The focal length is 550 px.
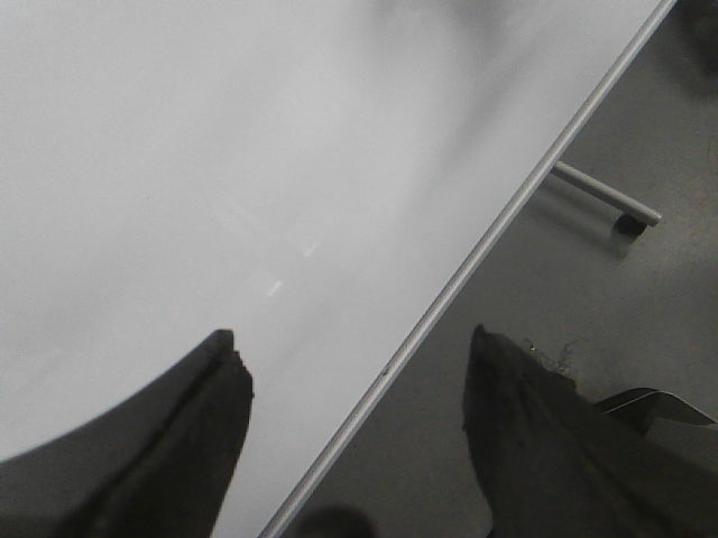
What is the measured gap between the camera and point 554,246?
3.929 feet

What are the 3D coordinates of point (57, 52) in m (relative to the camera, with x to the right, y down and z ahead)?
(-0.141, -0.090, 0.259)

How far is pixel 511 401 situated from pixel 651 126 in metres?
1.393

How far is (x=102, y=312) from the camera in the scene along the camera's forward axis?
29.8 centimetres

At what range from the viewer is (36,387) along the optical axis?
0.286m

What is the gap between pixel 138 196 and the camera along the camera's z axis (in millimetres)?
296

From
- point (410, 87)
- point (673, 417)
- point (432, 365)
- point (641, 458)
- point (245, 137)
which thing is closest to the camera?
point (641, 458)

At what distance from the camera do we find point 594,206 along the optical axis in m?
1.226

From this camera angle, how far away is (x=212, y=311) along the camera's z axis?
0.338m

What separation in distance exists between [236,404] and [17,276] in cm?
21.2

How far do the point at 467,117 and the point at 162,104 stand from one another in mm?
236

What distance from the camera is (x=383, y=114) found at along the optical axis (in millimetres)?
383

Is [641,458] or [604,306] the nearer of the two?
[641,458]

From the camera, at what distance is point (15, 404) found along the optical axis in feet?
0.923

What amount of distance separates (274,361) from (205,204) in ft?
0.393

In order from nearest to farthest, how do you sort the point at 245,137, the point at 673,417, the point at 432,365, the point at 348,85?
1. the point at 245,137
2. the point at 348,85
3. the point at 673,417
4. the point at 432,365

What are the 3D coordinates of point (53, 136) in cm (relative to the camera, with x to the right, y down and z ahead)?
(-14.7, -5.2, 26.6)

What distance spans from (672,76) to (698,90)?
0.218ft

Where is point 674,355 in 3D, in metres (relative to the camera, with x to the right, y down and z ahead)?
(0.612, 0.218, 1.079)

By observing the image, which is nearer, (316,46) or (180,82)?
(180,82)

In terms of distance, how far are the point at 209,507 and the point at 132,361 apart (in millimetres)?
242

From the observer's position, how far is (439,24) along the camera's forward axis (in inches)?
15.47
